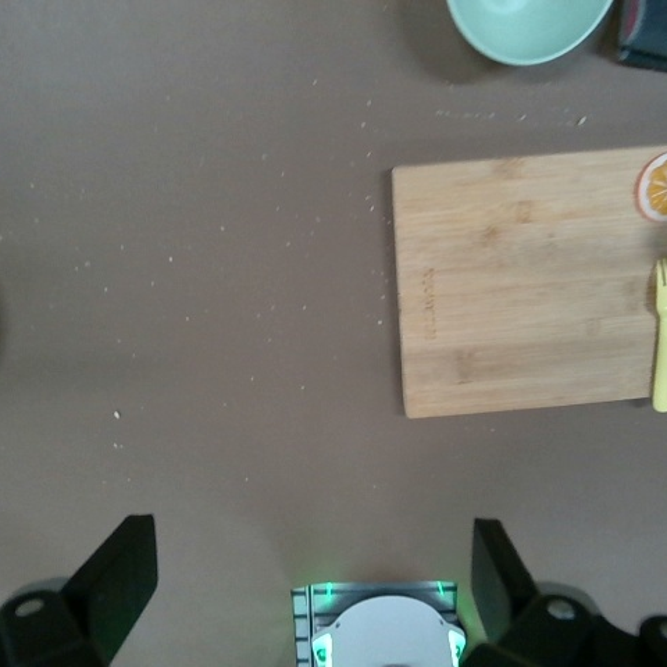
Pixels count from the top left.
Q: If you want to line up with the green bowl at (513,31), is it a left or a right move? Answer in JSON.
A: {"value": "right"}
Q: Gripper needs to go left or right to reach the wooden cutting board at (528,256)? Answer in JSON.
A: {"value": "right"}
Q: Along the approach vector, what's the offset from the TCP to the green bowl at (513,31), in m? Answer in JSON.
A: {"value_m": 0.263}
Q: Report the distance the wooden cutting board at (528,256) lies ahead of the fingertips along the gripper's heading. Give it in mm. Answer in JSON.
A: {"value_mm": 315}
